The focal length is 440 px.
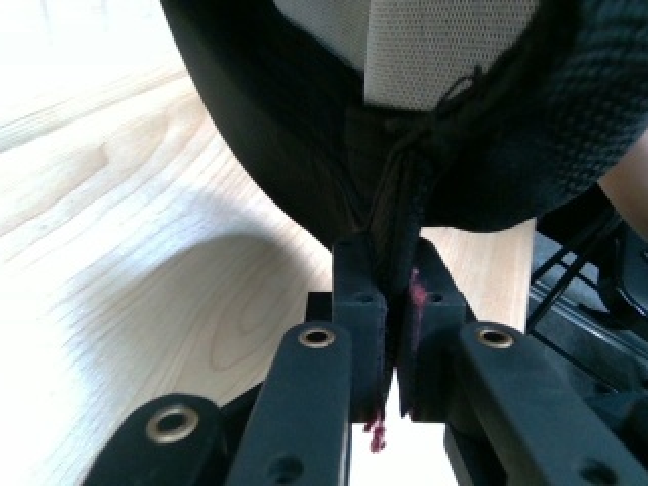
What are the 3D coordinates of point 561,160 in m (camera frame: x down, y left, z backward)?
(-0.014, -0.041, -0.075)

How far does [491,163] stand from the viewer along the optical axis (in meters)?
0.077

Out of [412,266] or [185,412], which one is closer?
[185,412]

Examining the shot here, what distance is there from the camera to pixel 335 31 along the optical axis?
4.91 inches

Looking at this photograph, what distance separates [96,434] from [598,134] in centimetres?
22.0

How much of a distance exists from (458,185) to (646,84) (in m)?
0.032

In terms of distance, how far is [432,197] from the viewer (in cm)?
8.8

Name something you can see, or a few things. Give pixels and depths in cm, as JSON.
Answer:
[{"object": "cap", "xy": [515, 122], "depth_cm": 6.9}]

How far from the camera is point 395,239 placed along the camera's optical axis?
8.4 cm

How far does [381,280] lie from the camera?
8.9 centimetres

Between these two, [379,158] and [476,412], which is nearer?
[476,412]

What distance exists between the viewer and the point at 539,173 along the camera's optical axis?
3.04 inches

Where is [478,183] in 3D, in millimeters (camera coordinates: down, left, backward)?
(-11, -29, -81)

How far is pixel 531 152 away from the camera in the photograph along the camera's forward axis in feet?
0.242

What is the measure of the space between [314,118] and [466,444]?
0.333 feet

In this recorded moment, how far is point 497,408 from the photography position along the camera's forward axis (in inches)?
2.28

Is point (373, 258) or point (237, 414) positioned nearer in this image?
point (237, 414)
